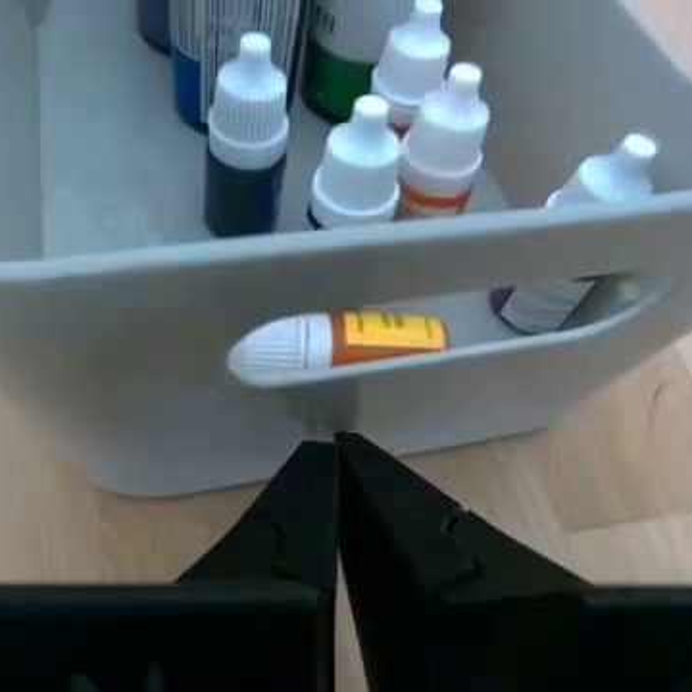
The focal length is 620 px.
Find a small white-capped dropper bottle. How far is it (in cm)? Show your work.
Position in the image: (444, 145)
Edge pixels: (407, 135), (481, 149)
Span in the image = sqrt((481 - 407)^2 + (149 - 135)^2) = 75 px
Real span ≈ 1.6 cm
Distance = focal length * real span / span in the image = 620 * 1.6 / 75 = 13.2 cm
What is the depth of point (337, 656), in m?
0.112
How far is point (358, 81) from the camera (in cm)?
17.2
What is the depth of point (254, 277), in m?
0.063
